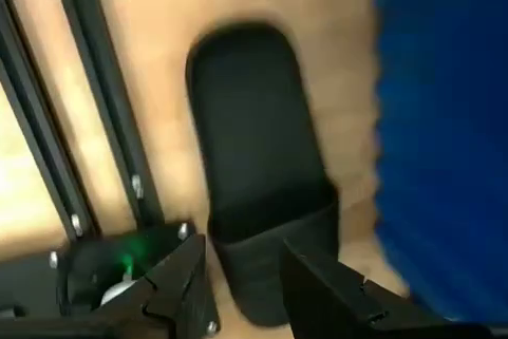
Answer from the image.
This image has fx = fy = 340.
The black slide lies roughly 0.155 m from the fingertips.
